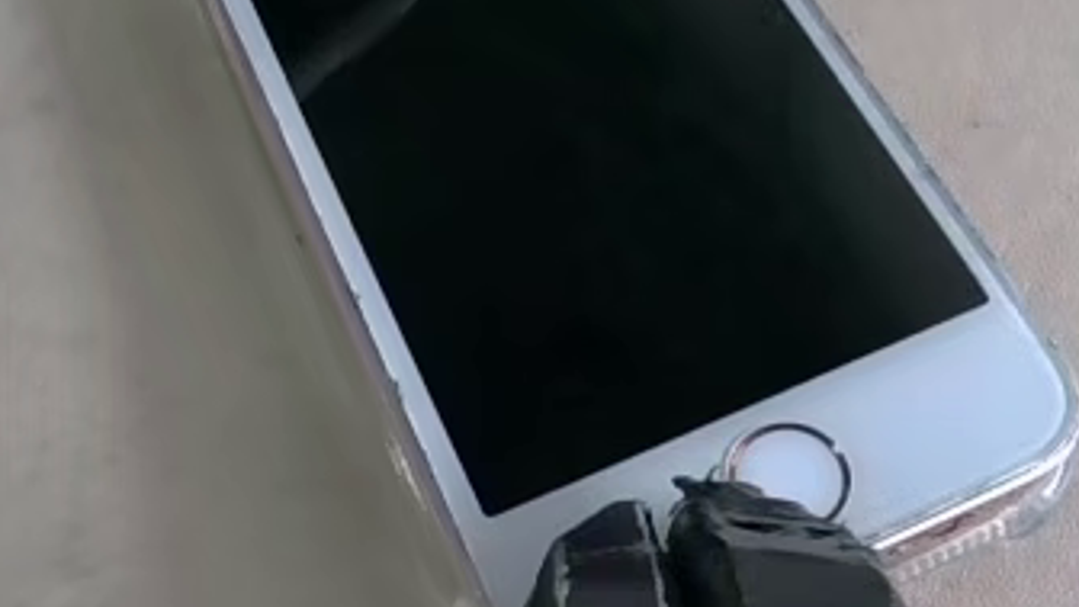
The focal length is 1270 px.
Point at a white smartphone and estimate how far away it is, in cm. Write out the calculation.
Pixel: (631, 226)
Endpoints: (327, 256), (837, 37)
Apparent span = √((837 - 327)² + (256 - 37)²) = 555 px
Real span ≈ 5.5 cm
Depth = focal length × real span / apparent span = 1270 × 5.5 / 555 = 12.6 cm
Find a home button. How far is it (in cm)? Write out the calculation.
Pixel: (788, 460)
Endpoints: (739, 440), (848, 486)
Apparent span = √((848 - 739)² + (486 - 440)²) = 118 px
Real span ≈ 1.0 cm
Depth = focal length × real span / apparent span = 1270 × 1.0 / 118 = 10.8 cm
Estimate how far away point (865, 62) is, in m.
0.145
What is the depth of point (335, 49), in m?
0.129
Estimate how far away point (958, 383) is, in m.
0.110
